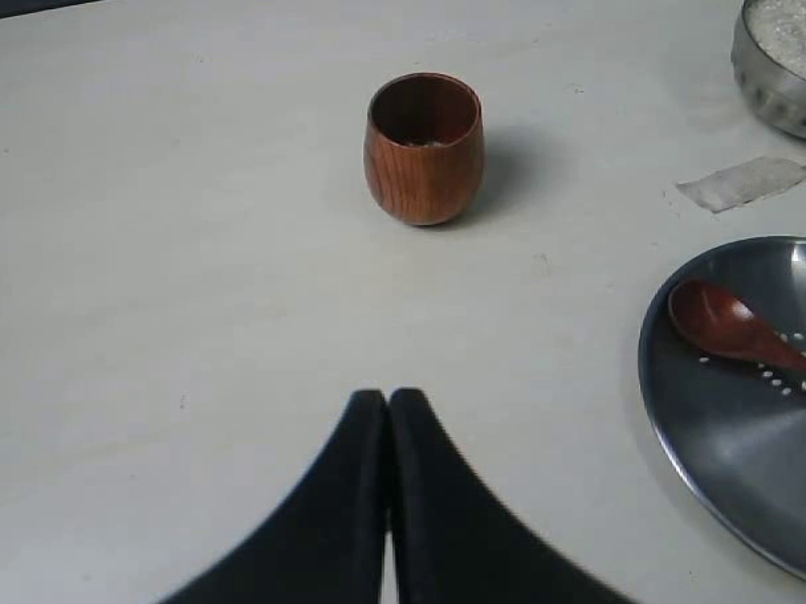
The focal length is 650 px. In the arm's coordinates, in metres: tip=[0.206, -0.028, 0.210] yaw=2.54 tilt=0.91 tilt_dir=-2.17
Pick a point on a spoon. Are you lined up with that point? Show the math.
Spoon: at (707, 314)
Spot straight below the gripper: (379, 584)
Gap right in the image ≈ 0.180 m
Gap up in the image ≈ 0.135 m
Image right, in the arm's axes = (cos(yaw), sin(yaw)) = (cos(2.54), sin(2.54)) = (-0.824, 0.566)
Image up, in the arm's axes = (-sin(yaw), cos(yaw)) = (-0.566, -0.824)
Move = gap right × image right + gap up × image up = 0.180 × (-0.824, 0.566) + 0.135 × (-0.566, -0.824) = (-0.225, -0.009) m
New position = tip + move = (0.206, -0.028) + (-0.225, -0.009) = (-0.019, -0.037) m
Distance to move = √((-0.225)² + (-0.009)²) = 0.225 m
Lined up (within 0.02 m)? 0.225 ≥ 0.02, so no
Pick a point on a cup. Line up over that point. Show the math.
Cup: at (406, 176)
Spot straight below the gripper: (379, 584)
Gap right in the image ≈ 0.014 m
Gap up in the image ≈ 0.206 m
Image right, in the arm's axes = (cos(yaw), sin(yaw)) = (cos(2.54), sin(2.54)) = (-0.824, 0.566)
Image up, in the arm's axes = (-sin(yaw), cos(yaw)) = (-0.566, -0.824)
Move = gap right × image right + gap up × image up = 0.014 × (-0.824, 0.566) + 0.206 × (-0.566, -0.824) = (-0.128, -0.162) m
New position = tip + move = (0.206, -0.028) + (-0.128, -0.162) = (0.078, -0.190) m
Distance to move = √((-0.128)² + (-0.162)²) = 0.206 m
Lined up before moving (within 0.02 m)? 0.206 ≥ 0.02, so no
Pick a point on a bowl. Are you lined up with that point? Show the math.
Bowl: at (772, 89)
Spot straight below the gripper: (379, 584)
Gap right in the image ≈ 0.259 m
Gap up in the image ≈ 0.296 m
Image right, in the arm's axes = (cos(yaw), sin(yaw)) = (cos(2.54), sin(2.54)) = (-0.824, 0.566)
Image up, in the arm's axes = (-sin(yaw), cos(yaw)) = (-0.566, -0.824)
Move = gap right × image right + gap up × image up = 0.259 × (-0.824, 0.566) + 0.296 × (-0.566, -0.824) = (-0.381, -0.097) m
New position = tip + move = (0.206, -0.028) + (-0.381, -0.097) = (-0.175, -0.125) m
Distance to move = √((-0.381)² + (-0.097)²) = 0.393 m
Lined up (within 0.02 m)? 0.393 ≥ 0.02, so no
